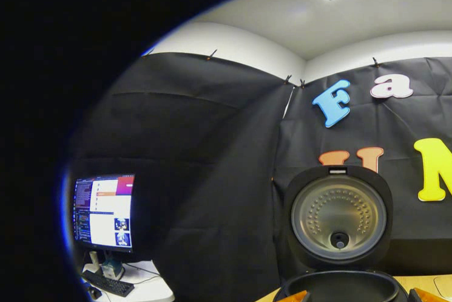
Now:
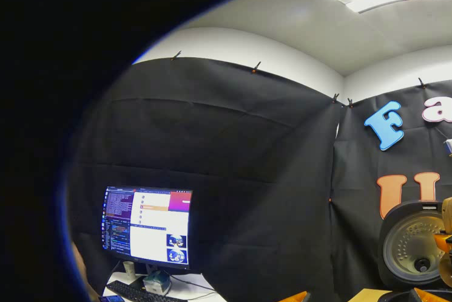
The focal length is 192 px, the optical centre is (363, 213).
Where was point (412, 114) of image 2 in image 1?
[361, 91]
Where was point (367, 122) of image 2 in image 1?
[316, 101]
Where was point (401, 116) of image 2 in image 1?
[349, 93]
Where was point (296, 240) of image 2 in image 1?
[237, 222]
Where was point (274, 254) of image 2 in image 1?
[216, 237]
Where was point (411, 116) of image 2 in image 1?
[360, 94]
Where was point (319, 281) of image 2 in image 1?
[262, 264]
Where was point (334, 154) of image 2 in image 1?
[279, 133]
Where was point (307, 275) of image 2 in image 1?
[249, 257]
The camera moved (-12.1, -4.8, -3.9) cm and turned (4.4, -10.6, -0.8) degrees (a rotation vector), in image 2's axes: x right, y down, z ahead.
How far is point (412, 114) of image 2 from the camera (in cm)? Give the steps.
Match in image 1: (361, 91)
Lens distortion: too large to triangulate
Depth ≈ 93.4 cm
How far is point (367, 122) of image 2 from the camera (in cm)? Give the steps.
Match in image 1: (316, 101)
Lens distortion: too large to triangulate
Depth ≈ 109.6 cm
